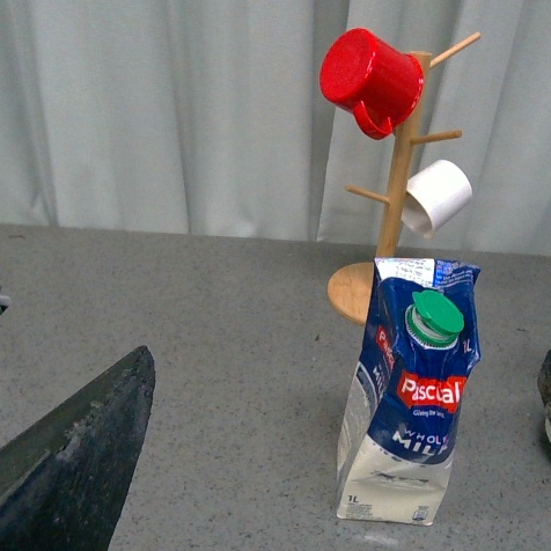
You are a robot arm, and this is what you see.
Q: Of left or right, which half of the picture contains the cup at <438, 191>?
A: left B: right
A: B
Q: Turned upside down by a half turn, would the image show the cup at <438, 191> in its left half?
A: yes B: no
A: A
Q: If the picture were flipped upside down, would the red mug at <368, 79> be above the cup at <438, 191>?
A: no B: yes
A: A
